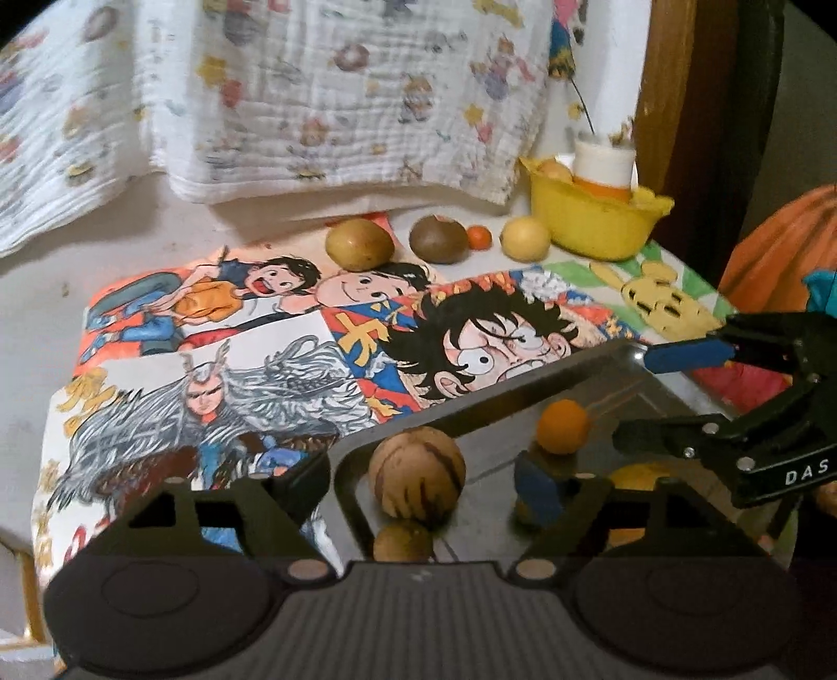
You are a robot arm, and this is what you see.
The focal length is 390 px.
Pushing it toward the image centre, which direction does the cloth at x=236, y=98 go: right or left? Answer: right
Should the camera swing left or right to carry the cloth at x=236, y=98 away from the centre of the view? Answer: right
